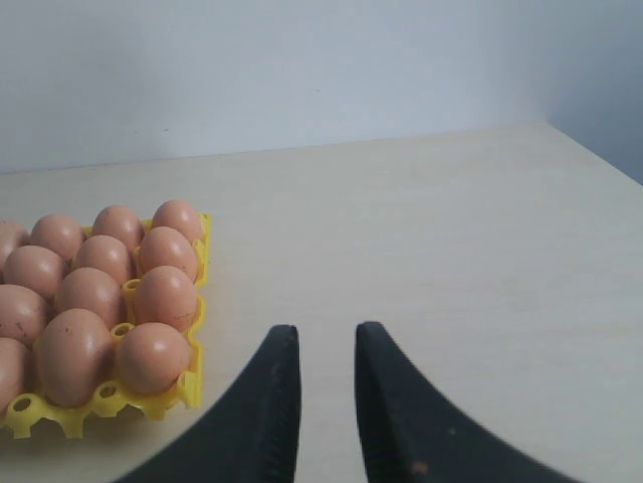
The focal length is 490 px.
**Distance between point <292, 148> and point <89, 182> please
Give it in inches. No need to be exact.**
roughly 11 inches

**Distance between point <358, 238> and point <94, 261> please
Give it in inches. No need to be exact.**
roughly 10 inches

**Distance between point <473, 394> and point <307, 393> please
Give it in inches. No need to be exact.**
roughly 4 inches

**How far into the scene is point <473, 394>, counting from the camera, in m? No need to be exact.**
I'd estimate 0.33 metres.

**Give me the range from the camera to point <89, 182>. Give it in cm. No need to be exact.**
Around 64 centimetres.

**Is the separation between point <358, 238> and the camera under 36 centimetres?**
No.

